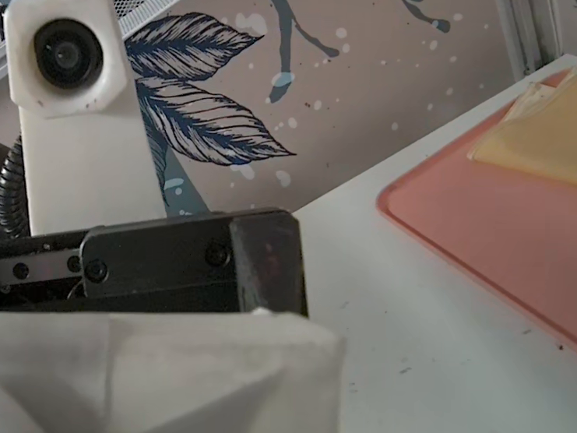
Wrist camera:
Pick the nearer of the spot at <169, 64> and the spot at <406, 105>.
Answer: spot at <169, 64>
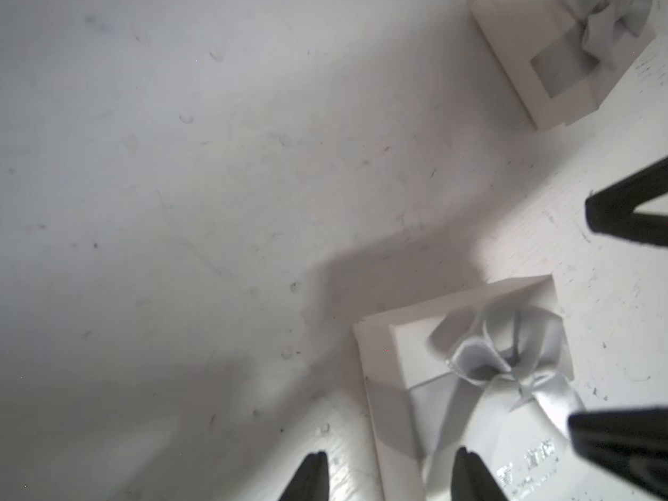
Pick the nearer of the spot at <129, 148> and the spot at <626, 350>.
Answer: spot at <129, 148>
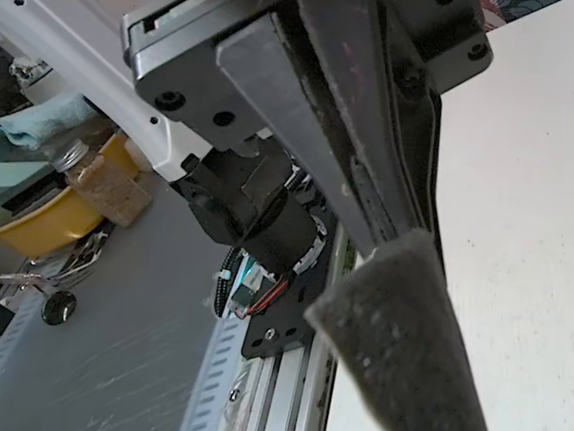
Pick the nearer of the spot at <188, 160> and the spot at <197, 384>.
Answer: spot at <188, 160>
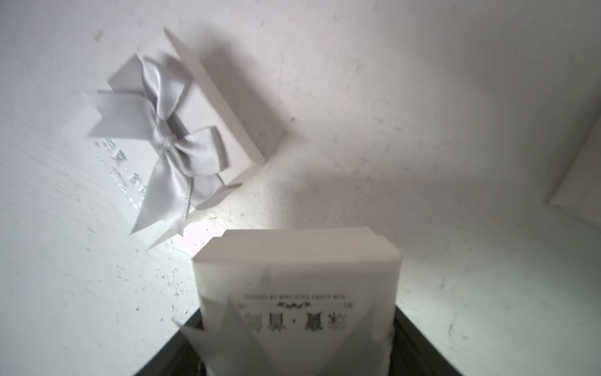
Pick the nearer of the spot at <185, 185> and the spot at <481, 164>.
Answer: spot at <185, 185>
